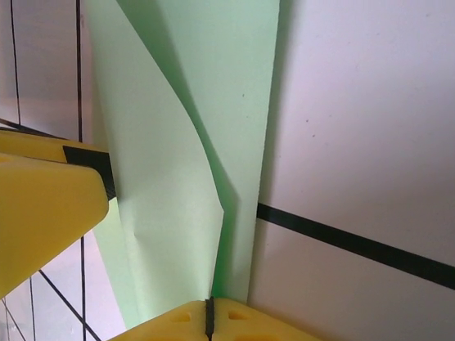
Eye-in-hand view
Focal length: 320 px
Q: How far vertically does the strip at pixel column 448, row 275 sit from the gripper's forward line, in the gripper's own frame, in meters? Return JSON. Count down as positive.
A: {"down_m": -0.04}
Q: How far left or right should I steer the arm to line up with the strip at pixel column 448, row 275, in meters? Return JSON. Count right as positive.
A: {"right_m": 0.04}
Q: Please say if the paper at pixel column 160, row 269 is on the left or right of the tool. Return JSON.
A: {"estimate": "left"}
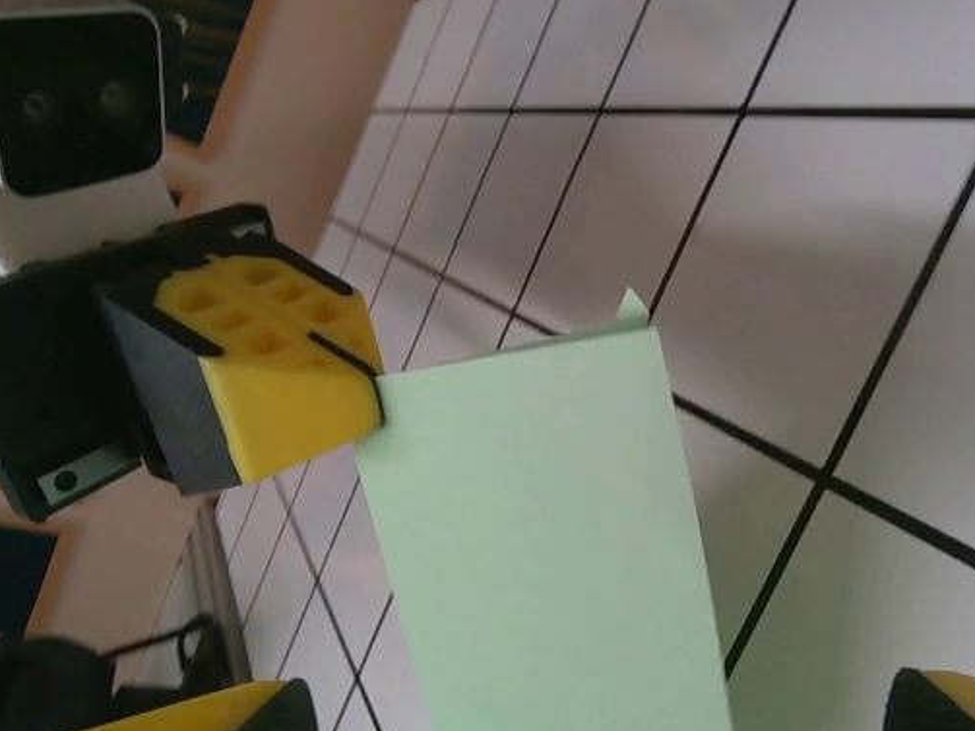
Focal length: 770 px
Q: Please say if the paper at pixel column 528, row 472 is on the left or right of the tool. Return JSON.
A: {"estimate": "left"}
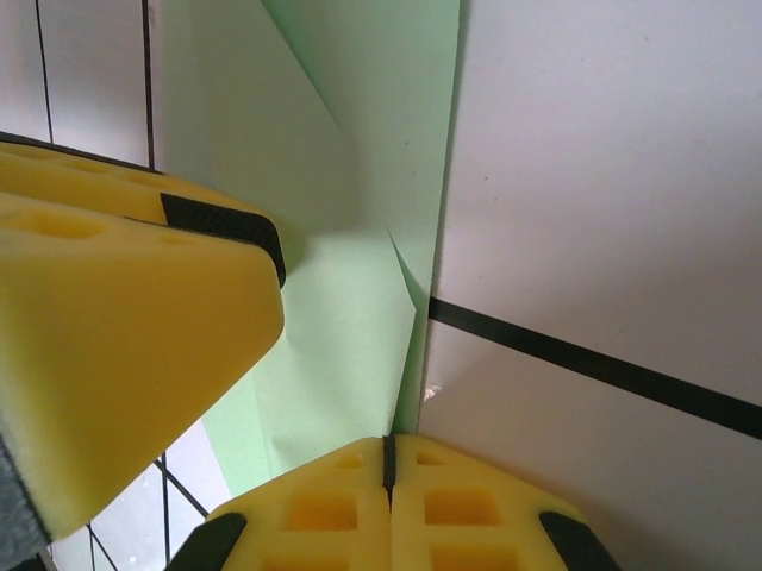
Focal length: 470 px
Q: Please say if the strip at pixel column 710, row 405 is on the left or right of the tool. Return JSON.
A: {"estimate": "right"}
